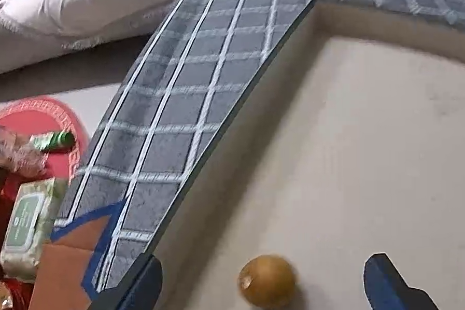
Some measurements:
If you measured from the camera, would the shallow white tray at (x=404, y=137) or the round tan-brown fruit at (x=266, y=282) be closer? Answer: The round tan-brown fruit.
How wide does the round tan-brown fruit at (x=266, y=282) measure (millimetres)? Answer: Roughly 27 millimetres.
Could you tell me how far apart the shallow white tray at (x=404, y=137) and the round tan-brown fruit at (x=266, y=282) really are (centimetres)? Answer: Roughly 12.9 centimetres.
